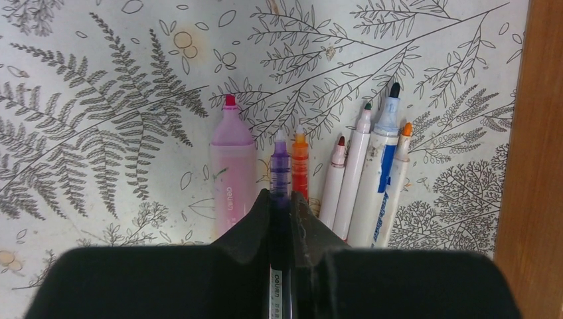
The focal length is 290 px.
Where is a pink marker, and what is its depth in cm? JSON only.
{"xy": [233, 151], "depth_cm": 14.8}
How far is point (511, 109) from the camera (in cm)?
16.0
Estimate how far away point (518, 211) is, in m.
0.168
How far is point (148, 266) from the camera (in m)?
0.032
